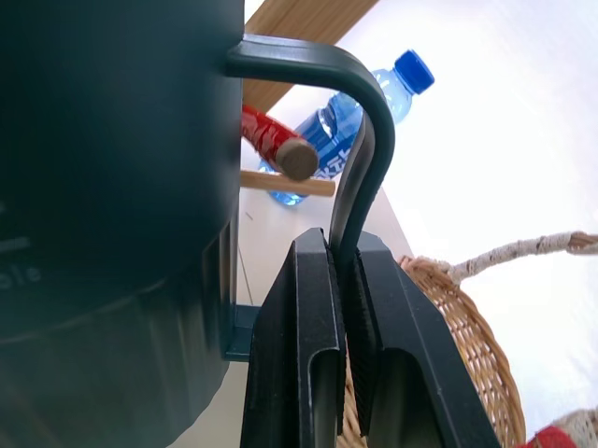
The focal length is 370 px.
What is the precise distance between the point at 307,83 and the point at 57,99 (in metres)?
0.04

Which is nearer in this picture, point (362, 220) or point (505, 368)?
point (362, 220)

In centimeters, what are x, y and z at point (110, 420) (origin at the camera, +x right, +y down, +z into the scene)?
(-4.3, 4.6, 8.5)

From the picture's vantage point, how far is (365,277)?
7.0 centimetres

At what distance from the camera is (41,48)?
0.159 ft

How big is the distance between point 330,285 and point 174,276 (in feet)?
0.10

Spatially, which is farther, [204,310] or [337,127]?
[337,127]

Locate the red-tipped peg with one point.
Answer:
[276,149]

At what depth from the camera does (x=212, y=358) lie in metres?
0.10

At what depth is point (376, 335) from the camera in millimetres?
61

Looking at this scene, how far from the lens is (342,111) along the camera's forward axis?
35.3 centimetres

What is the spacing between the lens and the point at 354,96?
2.44 inches

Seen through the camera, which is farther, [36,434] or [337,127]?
[337,127]

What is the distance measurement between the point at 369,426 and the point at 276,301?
0.094ft

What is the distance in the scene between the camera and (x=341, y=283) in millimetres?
79

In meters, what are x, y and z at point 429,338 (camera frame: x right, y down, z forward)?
(0.022, 0.019, 0.061)

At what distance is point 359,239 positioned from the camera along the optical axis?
3.26 inches
